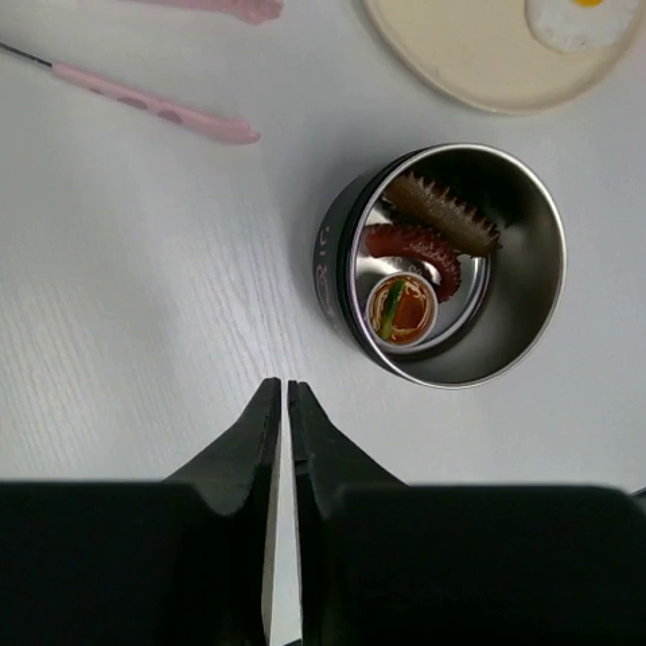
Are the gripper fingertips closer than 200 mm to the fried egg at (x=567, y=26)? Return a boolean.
false
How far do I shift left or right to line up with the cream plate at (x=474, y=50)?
right: 101 mm
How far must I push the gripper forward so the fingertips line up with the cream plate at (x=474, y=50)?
about 228 mm
